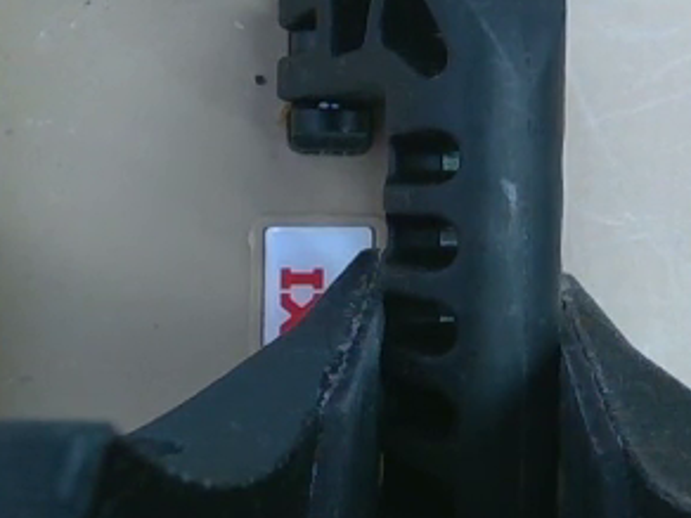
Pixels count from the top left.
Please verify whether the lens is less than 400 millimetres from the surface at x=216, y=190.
yes

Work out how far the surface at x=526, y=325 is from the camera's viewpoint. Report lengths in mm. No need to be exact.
about 103 millimetres

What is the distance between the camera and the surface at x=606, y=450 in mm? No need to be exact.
about 77 millimetres

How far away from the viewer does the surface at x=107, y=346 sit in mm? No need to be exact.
about 156 millimetres

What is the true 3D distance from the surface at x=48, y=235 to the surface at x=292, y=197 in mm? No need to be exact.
about 39 millimetres

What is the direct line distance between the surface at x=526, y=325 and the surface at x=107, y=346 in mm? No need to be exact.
about 78 millimetres

